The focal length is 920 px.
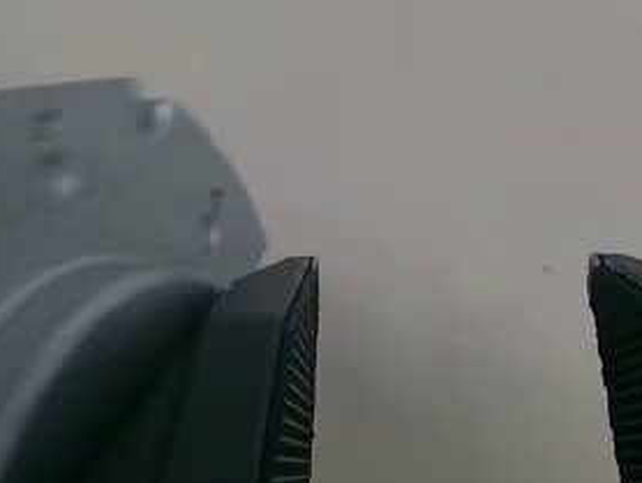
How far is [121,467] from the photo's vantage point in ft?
0.21

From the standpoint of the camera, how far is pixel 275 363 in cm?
7.4

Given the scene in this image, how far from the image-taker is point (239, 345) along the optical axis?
75 mm

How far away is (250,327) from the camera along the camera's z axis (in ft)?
0.25

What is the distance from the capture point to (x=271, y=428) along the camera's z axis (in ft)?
0.22

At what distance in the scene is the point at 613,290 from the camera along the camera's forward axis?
91 millimetres
